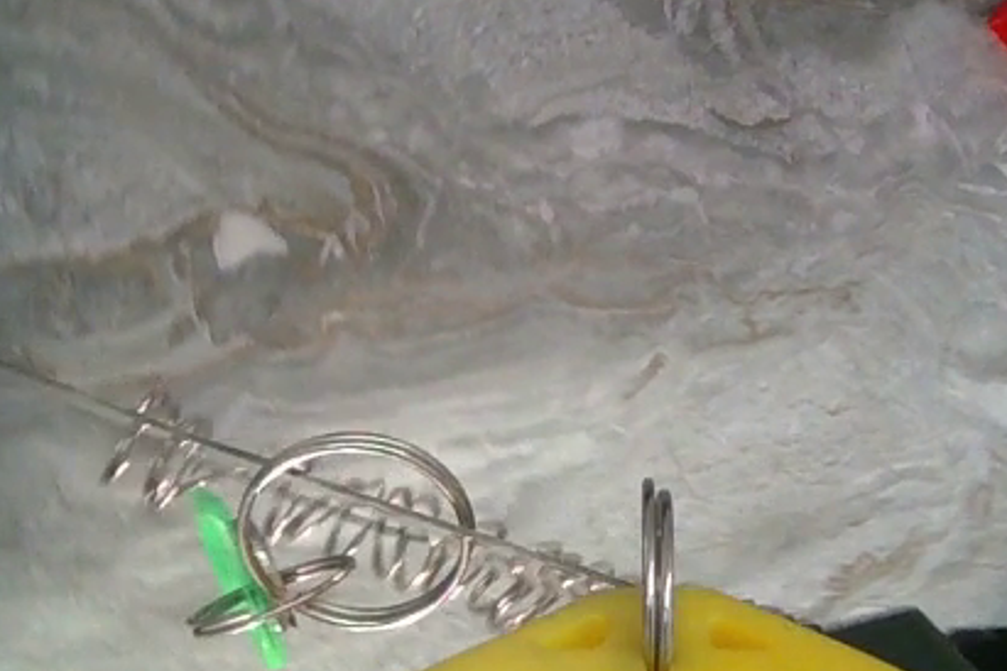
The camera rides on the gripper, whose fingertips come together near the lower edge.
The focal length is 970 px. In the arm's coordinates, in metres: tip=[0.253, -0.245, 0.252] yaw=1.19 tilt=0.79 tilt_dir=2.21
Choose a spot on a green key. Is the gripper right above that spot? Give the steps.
Green key: at (233, 571)
Where the gripper would land: (294, 533)
Error right in the image ~ -0.017 m
Error up in the image ~ -0.011 m
Image right, in the arm's axes = (cos(yaw), sin(yaw)) = (cos(1.19), sin(1.19)) = (0.372, 0.928)
Image up, in the arm's axes = (-sin(yaw), cos(yaw)) = (-0.928, 0.372)
Move = error right * image right + error up * image up = -0.017 * (0.372, 0.928) + (-0.011) * (-0.928, 0.372) = (0.004, -0.020) m
Target = tip + move = (0.253, -0.245) + (0.004, -0.020) = (0.257, -0.265) m
Distance to move = sqrt(0.004**2 + (-0.020)**2) = 0.02040 m
Lined up (within 0.02 m)? 0.02040 >= 0.02, so no
